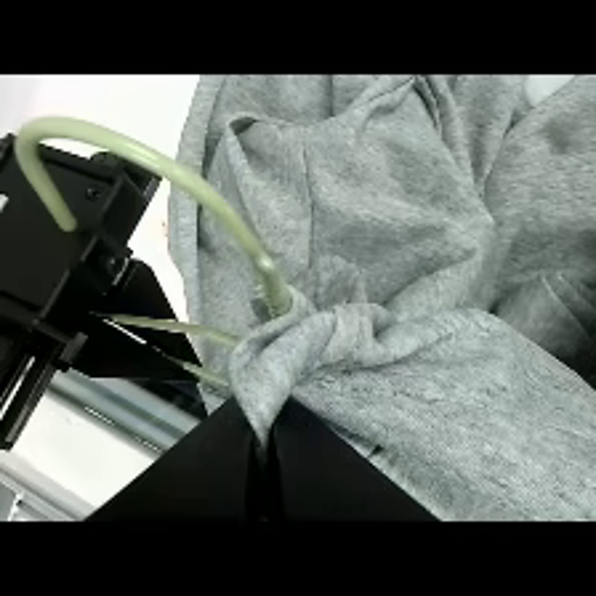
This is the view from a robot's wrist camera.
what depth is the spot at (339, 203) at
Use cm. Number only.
37.6
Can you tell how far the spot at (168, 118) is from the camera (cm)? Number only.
47.4
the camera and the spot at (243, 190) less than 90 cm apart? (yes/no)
yes
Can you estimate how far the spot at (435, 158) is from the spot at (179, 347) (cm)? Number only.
19.6
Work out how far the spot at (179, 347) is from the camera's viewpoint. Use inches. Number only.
11.6
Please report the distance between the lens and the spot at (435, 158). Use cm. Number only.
36.7
